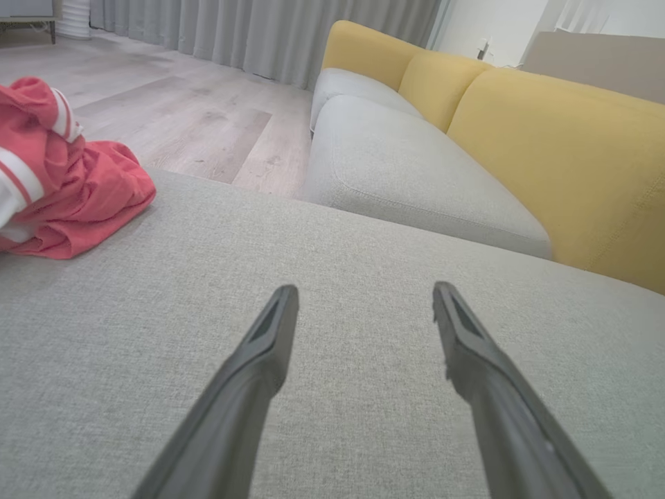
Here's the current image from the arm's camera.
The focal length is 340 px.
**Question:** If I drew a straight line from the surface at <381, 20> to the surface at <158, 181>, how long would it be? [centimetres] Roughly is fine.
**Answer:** 360 centimetres

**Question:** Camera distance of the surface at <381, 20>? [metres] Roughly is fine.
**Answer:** 3.25 metres

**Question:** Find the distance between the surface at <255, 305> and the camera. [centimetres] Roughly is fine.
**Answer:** 26 centimetres

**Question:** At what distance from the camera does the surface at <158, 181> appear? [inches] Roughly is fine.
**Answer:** 16 inches

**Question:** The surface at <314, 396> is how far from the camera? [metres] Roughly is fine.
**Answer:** 0.21 metres

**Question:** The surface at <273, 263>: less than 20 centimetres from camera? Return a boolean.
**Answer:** false

